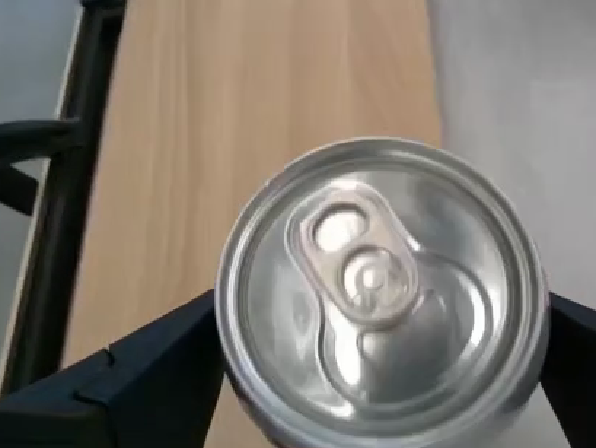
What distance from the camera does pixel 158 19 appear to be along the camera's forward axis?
0.312 meters

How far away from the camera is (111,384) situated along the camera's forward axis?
0.214 feet

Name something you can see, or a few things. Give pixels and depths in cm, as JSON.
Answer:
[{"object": "shelf", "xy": [258, 94], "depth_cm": 26.7}]

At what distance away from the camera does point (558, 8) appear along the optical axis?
27.8 centimetres

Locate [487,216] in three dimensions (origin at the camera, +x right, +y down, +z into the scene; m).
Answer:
(0.036, -0.001, 0.087)

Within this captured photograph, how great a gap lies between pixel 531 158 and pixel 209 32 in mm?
204

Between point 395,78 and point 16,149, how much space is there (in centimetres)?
24.9

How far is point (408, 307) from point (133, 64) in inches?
10.95

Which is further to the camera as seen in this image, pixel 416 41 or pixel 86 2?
pixel 86 2

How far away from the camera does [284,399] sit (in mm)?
84

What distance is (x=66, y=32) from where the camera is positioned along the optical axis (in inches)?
67.76

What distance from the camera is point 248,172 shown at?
25.1 cm

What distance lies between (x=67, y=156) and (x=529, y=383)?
0.327 meters

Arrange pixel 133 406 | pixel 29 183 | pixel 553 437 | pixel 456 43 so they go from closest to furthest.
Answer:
pixel 133 406
pixel 553 437
pixel 456 43
pixel 29 183

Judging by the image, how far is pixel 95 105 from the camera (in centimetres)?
34.4

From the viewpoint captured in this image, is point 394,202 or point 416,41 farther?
point 416,41

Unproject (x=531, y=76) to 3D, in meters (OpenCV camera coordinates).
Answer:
(0.138, -0.087, 0.268)

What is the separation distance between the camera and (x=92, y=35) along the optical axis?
370 mm
